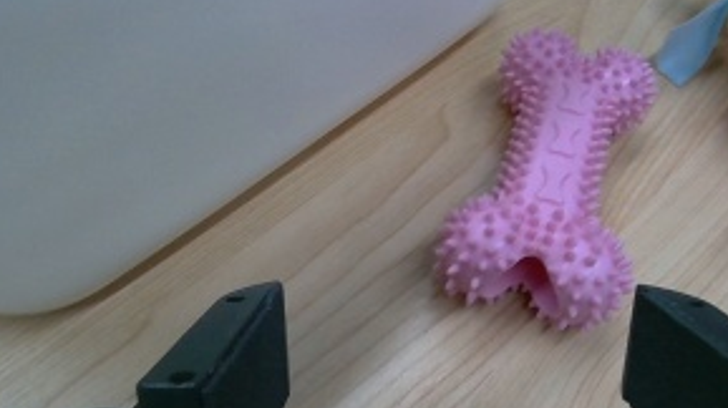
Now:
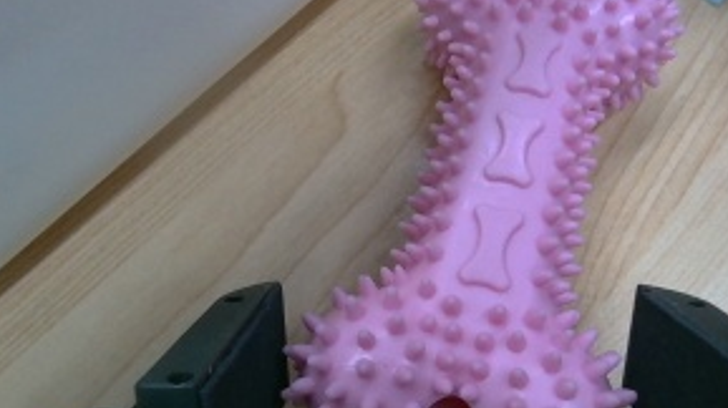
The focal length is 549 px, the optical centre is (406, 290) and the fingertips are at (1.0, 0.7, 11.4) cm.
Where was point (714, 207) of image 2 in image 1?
[677, 199]
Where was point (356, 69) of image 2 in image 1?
[454, 103]
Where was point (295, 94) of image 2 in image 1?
[417, 113]
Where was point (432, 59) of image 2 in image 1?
[506, 98]
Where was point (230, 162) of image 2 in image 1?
[376, 148]
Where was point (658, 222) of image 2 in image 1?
[643, 204]
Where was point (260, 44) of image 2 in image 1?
[402, 80]
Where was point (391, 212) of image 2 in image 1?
[478, 185]
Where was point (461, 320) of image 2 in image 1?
[537, 216]
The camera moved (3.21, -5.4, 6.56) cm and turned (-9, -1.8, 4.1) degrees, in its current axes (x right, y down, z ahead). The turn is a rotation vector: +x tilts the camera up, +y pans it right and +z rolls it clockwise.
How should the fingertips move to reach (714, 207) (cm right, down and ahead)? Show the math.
Same point in image 1: (677, 199)
Lens distortion: small
With the camera's turn undone = (677, 199) rotated by (9, 1.8, -4.1) degrees = (700, 84)
Shift in y = 84 - 207 = -123 px
Pixels from centre = 84 - 290 = -206 px
Depth = (focal length · move down - pixels from centre · move ahead) / shift = (549 · (-5.4) - (-206) · 6.56) / (-123) = (-2964.6 - (-1351.36)) / (-123) = -1613.24 / (-123) = 13.1 cm
Right of the camera = (x - centre x) · depth / focal length = (714 - 406) · 13.1 / 549 = 7.3 cm
Down from the camera = (y - centre y) · depth / focal length = (207 - 290) · 13.1 / 549 = -2.0 cm
From the fingertips = (right, down, depth) - fingertips = (7.3, -2.0, 13.1) - (1.0, 0.7, 11.4) = (6.3, -2.7, 1.7) cm
Between the fingers? no
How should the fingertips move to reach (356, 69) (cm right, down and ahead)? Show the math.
Same point in image 1: (454, 103)
Lens distortion: small
With the camera's turn undone = (454, 103) rotated by (9, 1.8, -4.1) degrees = (458, -4)
Shift in x = 458 - 356 = 102 px
Pixels from centre = 458 - 406 = 52 px
Depth = (focal length · move right - pixels from centre · move ahead) / shift = (549 · 3.21 - 52 · 6.56) / 102 = (1762.29 - 341.12) / 102 = 1421.17 / 102 = 13.9 cm
Right of the camera = (x - centre x) · depth / focal length = (356 - 406) · 13.9 / 549 = -1.3 cm
Down from the camera = (y - centre y) · depth / focal length = (69 - 290) · 13.9 / 549 = -5.6 cm
From the fingertips = (right, down, depth) - fingertips = (-1.3, -5.6, 13.9) - (1.0, 0.7, 11.4) = (-2.3, -6.3, 2.5) cm
Between the fingers? no
